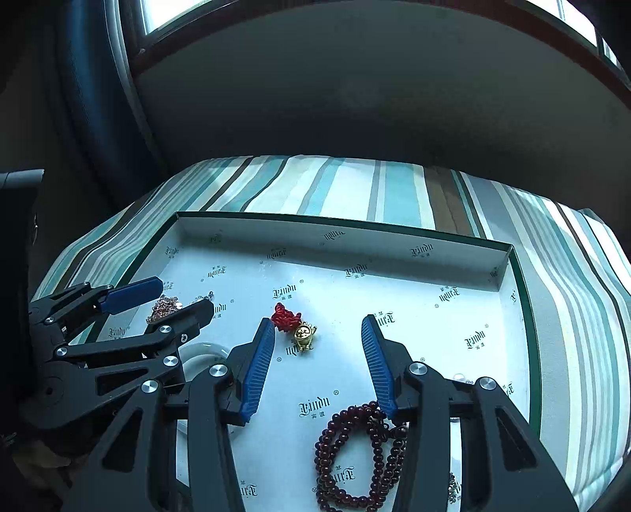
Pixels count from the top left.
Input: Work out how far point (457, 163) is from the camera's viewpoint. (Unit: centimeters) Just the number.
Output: 50.3
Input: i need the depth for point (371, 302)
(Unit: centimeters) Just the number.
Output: 17.4
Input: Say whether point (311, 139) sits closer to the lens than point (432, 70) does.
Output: No
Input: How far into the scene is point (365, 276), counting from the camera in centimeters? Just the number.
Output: 18.9
